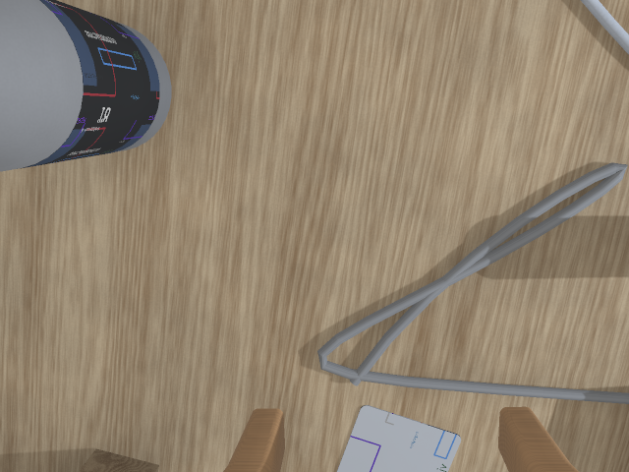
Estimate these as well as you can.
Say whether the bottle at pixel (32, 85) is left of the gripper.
yes
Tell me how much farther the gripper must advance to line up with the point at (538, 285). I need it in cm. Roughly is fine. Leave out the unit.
11
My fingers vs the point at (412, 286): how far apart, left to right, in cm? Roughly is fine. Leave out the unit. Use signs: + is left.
-2
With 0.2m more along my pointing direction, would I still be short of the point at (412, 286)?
no
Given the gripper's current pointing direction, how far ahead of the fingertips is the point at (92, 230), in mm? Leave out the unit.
115
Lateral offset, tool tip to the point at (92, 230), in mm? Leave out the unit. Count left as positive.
+137
